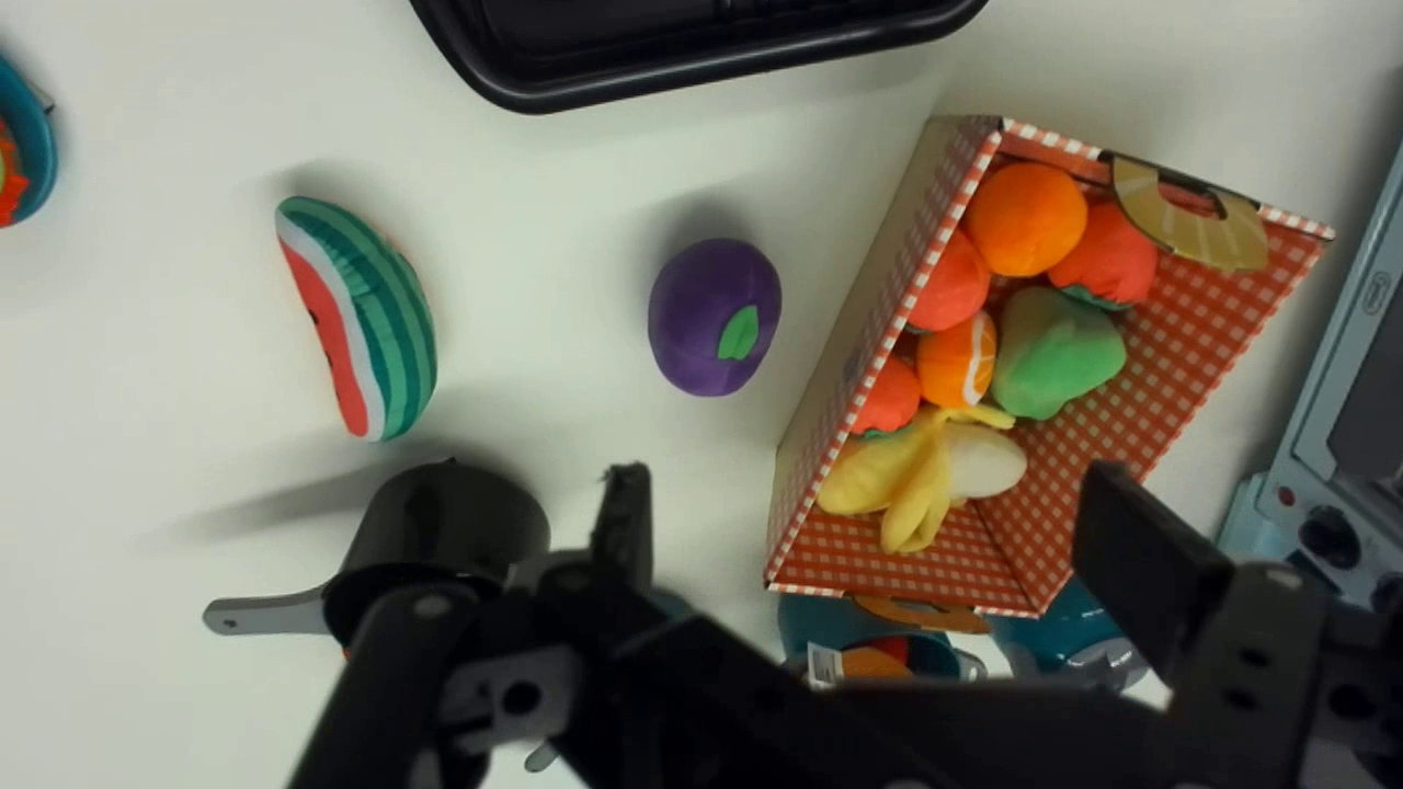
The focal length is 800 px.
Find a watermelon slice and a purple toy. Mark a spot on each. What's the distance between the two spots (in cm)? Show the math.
Watermelon slice: at (368, 318), depth ≈ 37.2 cm
Purple toy: at (707, 318), depth ≈ 36.7 cm
Gap across the image ≈ 15.7 cm
Depth gap = 37.2 - 36.7 = 0.5 cm
Total distance = sqrt(gap across the image^2 + depth gap^2) = sqrt(15.7^2 + 0.5^2) = 15.7 cm
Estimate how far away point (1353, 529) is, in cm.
49.0
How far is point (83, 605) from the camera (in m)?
0.51
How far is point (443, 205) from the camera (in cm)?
39.6
